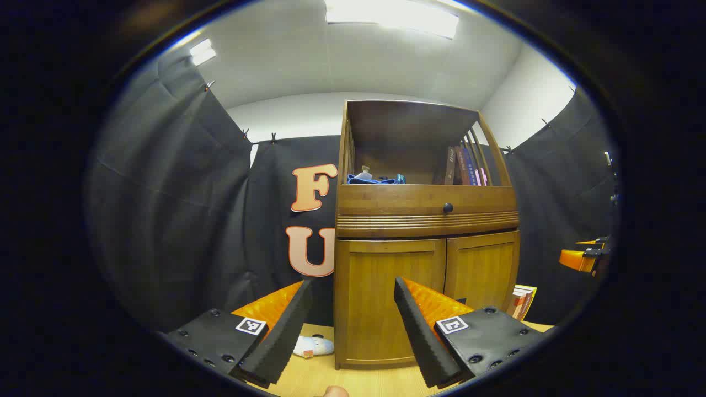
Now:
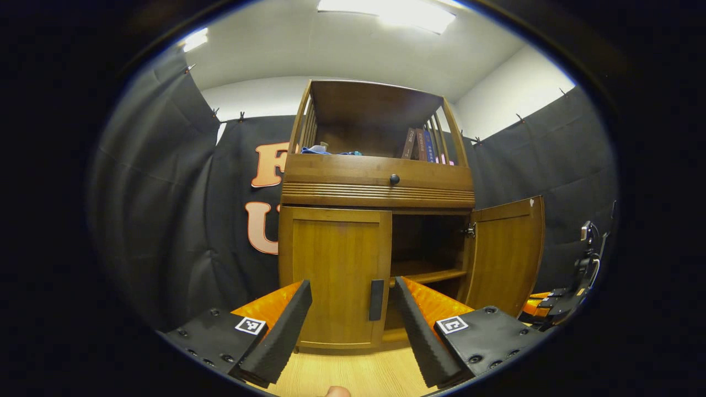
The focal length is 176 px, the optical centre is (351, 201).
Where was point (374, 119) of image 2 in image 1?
[412, 138]
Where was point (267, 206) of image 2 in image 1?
[308, 230]
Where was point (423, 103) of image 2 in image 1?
[459, 120]
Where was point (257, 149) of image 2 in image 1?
[294, 172]
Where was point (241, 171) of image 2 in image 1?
[278, 194]
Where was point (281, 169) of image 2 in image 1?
[321, 192]
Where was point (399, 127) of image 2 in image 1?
[438, 145]
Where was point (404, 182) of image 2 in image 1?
[456, 209]
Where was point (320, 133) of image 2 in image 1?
[358, 155]
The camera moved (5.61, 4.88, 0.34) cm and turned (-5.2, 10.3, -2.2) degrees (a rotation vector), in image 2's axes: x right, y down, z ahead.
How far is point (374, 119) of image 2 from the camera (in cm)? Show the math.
Same point in image 1: (412, 138)
Lens distortion: too large to triangulate
Depth by eye: about 78.6 cm
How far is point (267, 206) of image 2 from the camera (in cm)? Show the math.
Same point in image 1: (308, 230)
Lens distortion: too large to triangulate
Depth by eye: about 83.1 cm
